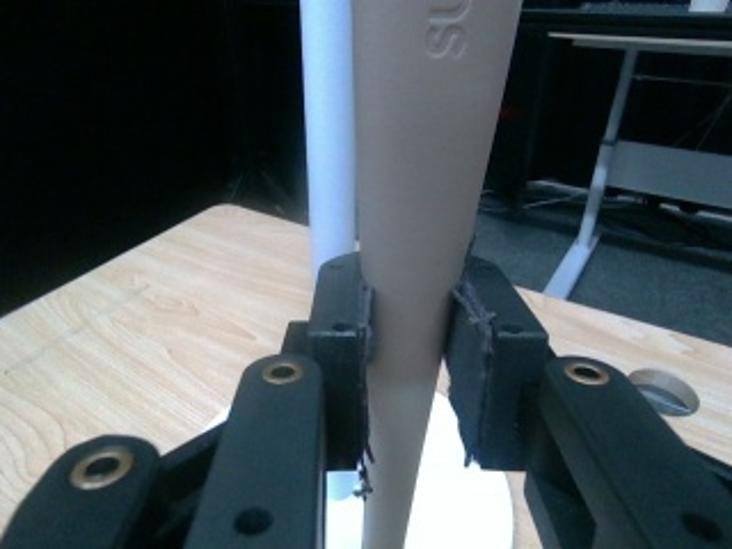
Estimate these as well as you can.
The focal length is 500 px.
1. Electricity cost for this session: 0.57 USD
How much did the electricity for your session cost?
0.57 USD
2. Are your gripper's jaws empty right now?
No, they are closed around a beige object.
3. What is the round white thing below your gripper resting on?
the wooden tabletop
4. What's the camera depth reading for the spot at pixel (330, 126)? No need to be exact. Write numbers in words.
Seven inches.
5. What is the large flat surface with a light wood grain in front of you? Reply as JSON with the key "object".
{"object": "table"}
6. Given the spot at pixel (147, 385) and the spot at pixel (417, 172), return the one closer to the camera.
The spot at pixel (417, 172).
